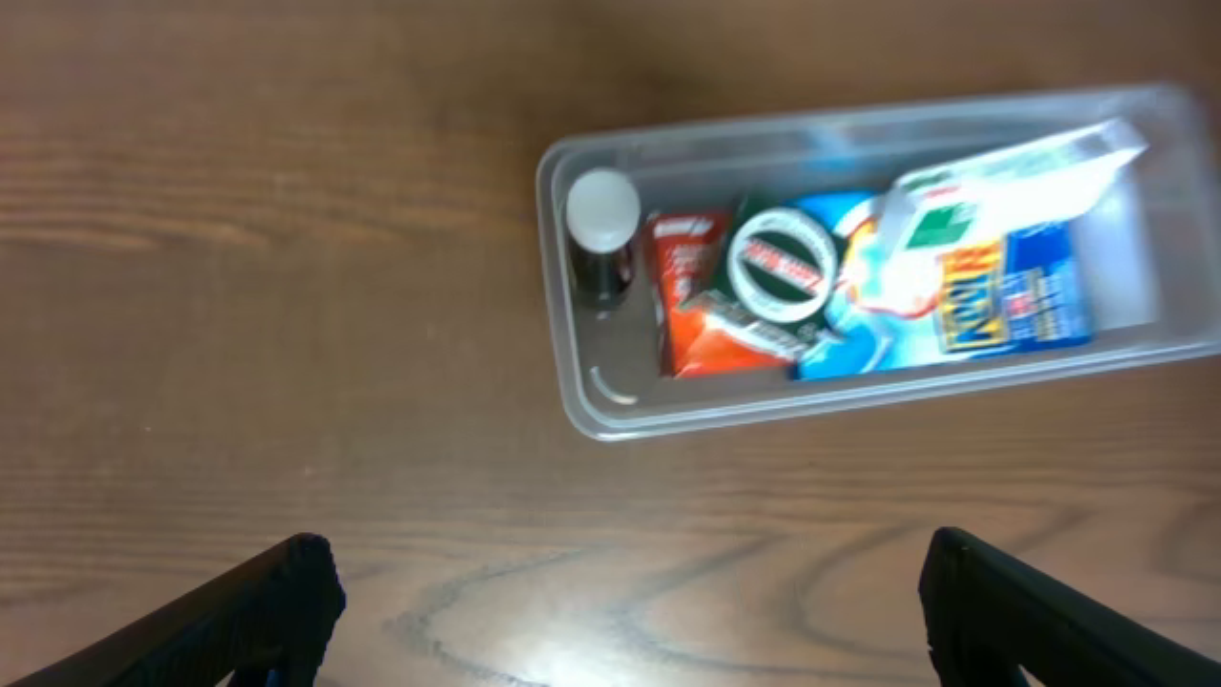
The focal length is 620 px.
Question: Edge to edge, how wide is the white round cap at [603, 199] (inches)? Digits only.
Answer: 1.1

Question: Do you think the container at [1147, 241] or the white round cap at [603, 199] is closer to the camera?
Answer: white round cap

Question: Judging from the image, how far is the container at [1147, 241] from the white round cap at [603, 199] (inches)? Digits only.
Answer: 11.3

